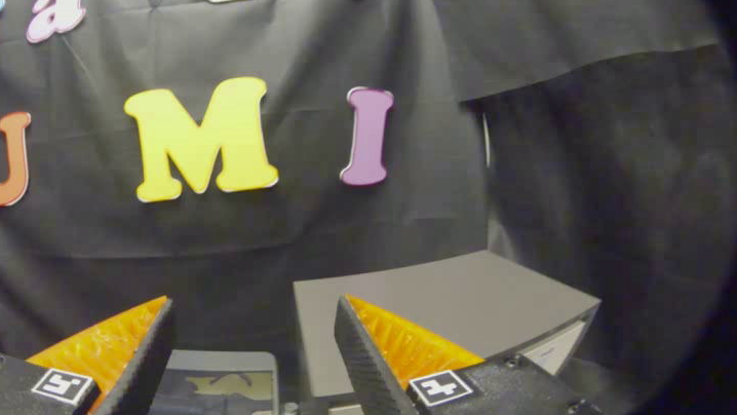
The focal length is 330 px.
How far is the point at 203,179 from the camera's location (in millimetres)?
717

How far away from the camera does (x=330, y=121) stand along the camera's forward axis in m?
0.820

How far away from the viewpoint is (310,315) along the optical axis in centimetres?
43.8

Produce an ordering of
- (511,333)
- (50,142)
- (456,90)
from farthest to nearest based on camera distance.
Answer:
(456,90)
(50,142)
(511,333)

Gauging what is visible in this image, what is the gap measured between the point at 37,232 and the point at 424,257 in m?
1.122

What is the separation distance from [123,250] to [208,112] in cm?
47.0

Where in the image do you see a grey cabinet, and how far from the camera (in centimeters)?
(438,312), 41.0 centimeters

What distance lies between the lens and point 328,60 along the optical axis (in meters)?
0.788

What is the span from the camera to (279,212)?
0.811m

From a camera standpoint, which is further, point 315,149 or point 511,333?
point 315,149

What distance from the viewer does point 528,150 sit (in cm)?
79.3

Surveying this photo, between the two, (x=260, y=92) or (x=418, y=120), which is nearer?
(x=260, y=92)

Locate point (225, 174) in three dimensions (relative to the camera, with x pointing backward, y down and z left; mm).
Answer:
(-735, -90, 340)

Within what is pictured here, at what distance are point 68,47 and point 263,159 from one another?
0.676m

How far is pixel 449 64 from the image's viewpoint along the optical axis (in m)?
0.876

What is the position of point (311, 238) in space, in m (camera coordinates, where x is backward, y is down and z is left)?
(-0.858, 0.095, 0.146)

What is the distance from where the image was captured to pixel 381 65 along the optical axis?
2.754ft

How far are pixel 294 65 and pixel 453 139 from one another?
0.494 meters
